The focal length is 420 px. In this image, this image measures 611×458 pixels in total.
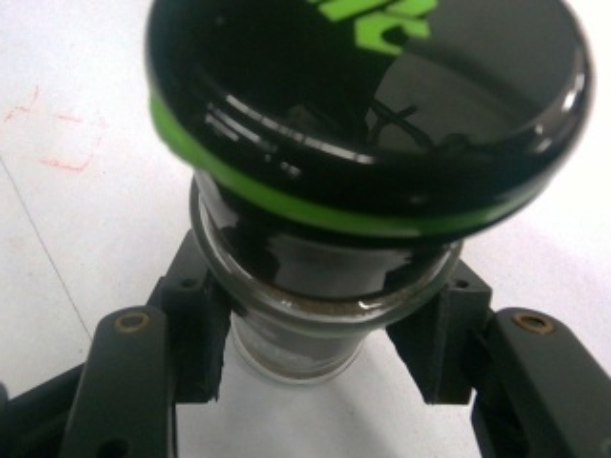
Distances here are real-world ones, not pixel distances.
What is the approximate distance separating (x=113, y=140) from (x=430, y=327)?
0.457ft

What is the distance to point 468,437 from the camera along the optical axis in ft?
0.402

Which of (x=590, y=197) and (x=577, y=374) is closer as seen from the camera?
(x=577, y=374)

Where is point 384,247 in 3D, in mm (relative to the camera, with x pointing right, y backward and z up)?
(8, -43, -2)

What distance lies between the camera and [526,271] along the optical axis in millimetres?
149

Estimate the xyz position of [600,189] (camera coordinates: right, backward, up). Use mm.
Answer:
(111, -167, 15)

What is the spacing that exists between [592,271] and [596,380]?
0.374 feet

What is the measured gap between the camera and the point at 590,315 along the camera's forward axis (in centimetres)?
14.4

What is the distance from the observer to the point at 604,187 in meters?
0.168

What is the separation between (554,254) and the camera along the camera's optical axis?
0.153 metres

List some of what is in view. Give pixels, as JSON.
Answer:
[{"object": "black-lidded glass jar", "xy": [323, 315]}]

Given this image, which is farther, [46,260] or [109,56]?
[109,56]

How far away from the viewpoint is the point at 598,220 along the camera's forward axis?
6.33 inches

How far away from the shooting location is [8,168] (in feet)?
0.489

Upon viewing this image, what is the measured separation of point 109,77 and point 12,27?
61 millimetres

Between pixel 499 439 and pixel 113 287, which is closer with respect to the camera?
pixel 499 439

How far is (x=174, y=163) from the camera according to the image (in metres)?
0.156

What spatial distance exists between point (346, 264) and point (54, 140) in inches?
6.15
